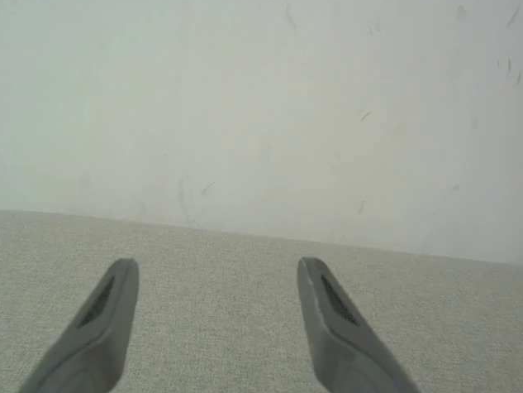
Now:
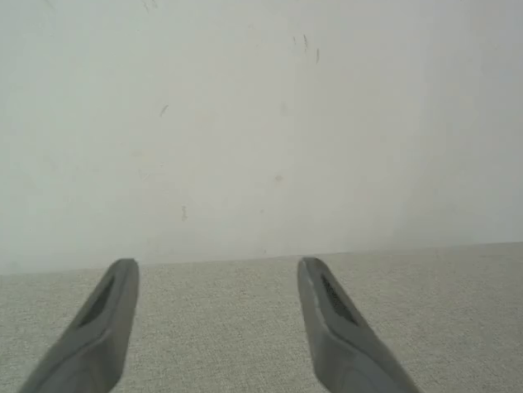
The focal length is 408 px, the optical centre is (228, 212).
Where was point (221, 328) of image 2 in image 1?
[413, 301]
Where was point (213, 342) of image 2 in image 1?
[409, 309]
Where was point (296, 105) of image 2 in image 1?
[486, 123]
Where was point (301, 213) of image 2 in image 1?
[470, 223]
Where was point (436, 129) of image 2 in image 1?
out of view
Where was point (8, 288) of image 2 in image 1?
[242, 240]
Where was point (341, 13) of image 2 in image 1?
out of view
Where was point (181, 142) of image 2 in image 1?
[373, 145]
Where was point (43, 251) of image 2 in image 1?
[242, 219]
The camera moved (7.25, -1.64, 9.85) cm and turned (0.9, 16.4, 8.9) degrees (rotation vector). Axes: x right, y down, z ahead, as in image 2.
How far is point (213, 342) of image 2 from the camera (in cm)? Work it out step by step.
Match in image 1: (409, 309)
Lens distortion: small
Corrected for the turn = (409, 309) rotated by (-0.9, -16.4, -8.9) degrees = (295, 289)
Shift in x = 295 - 213 = 82 px
Pixels from centre = 295 - 228 = 67 px
Depth = (focal length · move right - pixels from centre · move ahead) / shift = (408 · 7.25 - 67 · 9.85) / 82 = (2958 - 659.95) / 82 = 2298.05 / 82 = 28.0 cm
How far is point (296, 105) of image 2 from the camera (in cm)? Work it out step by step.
Match in image 1: (486, 123)
Lens distortion: too large to triangulate
Depth ≈ 48.9 cm
